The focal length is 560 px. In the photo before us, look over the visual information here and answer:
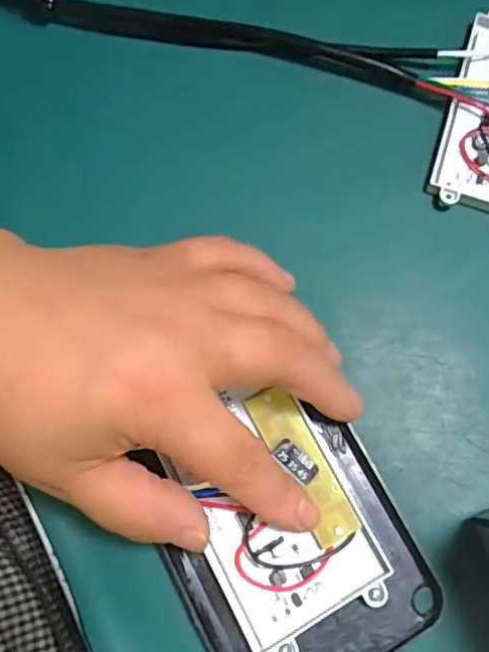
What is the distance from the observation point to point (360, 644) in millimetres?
215

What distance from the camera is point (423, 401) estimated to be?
0.239 meters

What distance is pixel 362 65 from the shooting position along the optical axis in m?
0.285

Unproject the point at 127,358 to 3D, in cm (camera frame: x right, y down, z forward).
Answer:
(-3.7, 1.0, 18.0)

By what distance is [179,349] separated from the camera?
0.618 feet

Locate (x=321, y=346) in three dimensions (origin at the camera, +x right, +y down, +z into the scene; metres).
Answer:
(0.031, 0.008, 0.221)

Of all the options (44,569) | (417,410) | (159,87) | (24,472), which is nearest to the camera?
(24,472)

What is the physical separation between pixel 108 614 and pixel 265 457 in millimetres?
90

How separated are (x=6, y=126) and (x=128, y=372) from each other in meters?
0.295

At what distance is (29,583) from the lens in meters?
0.255

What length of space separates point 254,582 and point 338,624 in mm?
37

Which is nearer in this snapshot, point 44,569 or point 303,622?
point 303,622

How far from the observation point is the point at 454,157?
0.264m

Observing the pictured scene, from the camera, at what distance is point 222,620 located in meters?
0.216

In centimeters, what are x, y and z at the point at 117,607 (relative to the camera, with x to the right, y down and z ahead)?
(-4.9, 10.9, 22.2)

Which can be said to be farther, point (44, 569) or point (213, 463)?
point (44, 569)

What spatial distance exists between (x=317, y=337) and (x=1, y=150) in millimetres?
316

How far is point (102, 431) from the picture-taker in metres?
0.179

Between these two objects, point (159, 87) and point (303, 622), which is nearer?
point (303, 622)

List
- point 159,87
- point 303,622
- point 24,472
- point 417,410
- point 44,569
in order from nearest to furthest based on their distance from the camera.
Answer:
point 24,472 < point 303,622 < point 417,410 < point 44,569 < point 159,87

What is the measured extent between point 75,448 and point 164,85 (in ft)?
0.761

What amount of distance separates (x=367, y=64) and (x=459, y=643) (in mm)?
268

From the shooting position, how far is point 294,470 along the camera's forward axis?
22.6 centimetres
